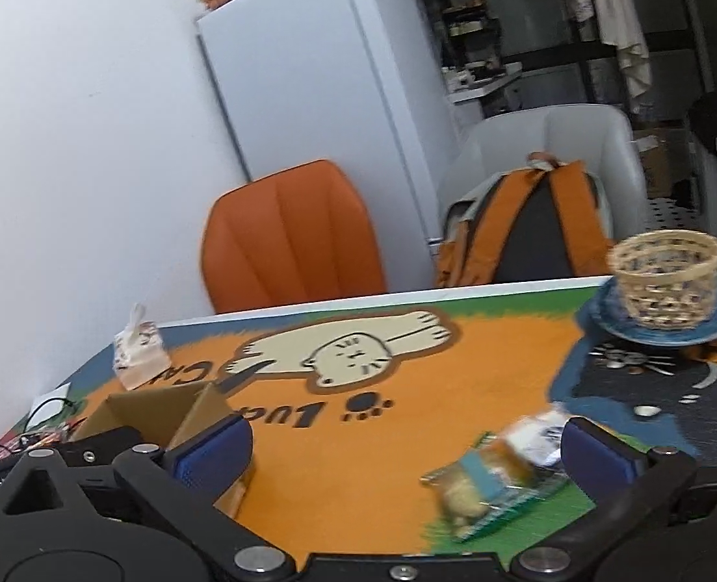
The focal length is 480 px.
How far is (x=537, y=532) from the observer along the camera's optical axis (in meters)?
0.279

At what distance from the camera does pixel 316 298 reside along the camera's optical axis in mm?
1315

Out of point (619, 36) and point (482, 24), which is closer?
point (619, 36)

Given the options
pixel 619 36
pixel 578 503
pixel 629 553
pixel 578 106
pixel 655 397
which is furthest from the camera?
pixel 619 36

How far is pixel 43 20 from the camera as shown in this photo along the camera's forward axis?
831 mm

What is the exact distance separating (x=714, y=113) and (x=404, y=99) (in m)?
1.137

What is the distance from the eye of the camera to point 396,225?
130.4 centimetres

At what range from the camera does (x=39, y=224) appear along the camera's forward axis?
0.867 m

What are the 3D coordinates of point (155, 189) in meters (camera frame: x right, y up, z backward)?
(-0.519, 0.258, -1.146)

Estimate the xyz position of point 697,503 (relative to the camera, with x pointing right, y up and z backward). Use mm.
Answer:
(63, -40, -69)

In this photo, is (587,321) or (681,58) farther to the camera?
(681,58)

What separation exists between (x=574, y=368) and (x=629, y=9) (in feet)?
7.679

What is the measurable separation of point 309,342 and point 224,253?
2.278 ft

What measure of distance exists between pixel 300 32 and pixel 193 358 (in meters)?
0.885

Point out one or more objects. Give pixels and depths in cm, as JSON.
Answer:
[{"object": "table mat", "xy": [391, 459], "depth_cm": 39.8}]

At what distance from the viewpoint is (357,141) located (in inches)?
48.62

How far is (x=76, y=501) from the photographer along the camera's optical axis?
6.6cm

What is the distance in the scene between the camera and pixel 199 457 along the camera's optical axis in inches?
4.11
